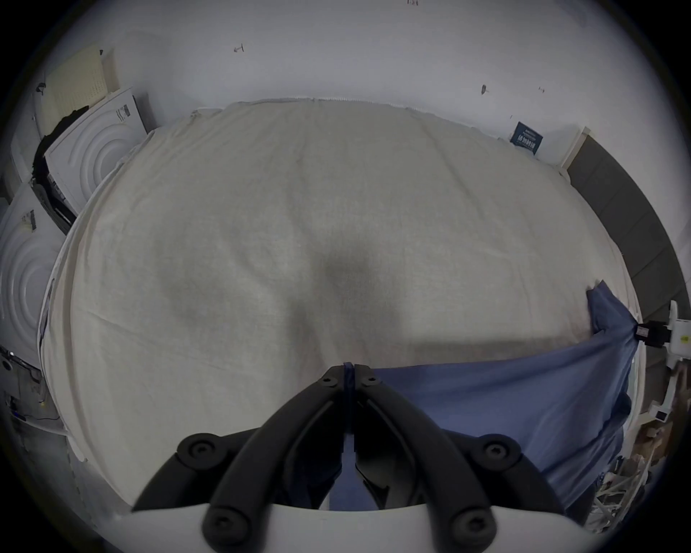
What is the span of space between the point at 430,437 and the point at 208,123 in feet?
2.574

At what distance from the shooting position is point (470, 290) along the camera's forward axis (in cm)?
19.6

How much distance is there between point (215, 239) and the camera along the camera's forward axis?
20.5 centimetres

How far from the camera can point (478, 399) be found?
0.137 meters

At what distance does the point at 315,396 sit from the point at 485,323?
19.0 cm

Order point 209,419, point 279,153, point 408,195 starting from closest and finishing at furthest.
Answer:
1. point 209,419
2. point 408,195
3. point 279,153

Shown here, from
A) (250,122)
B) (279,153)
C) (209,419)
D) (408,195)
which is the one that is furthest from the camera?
(250,122)

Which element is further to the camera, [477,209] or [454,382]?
[477,209]

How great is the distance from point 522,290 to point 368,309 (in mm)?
210

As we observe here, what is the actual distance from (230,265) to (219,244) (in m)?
0.036

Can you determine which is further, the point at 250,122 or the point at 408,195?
the point at 250,122

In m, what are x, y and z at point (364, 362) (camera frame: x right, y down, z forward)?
(0.016, 0.070, 0.159)

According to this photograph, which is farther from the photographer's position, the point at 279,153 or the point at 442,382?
the point at 279,153

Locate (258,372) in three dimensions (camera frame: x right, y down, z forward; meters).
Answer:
(-0.072, 0.079, 0.148)

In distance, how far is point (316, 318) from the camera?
173mm

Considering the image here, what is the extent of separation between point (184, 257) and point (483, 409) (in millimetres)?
355

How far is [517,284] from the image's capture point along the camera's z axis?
0.204 metres

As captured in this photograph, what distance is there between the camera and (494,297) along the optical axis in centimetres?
19.4

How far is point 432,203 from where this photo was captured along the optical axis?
0.839 ft

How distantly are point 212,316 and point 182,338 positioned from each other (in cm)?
4.2

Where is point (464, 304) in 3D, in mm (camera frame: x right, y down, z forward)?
(123, 28, 188)

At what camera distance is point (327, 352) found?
6.32 inches

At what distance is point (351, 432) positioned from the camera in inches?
3.26
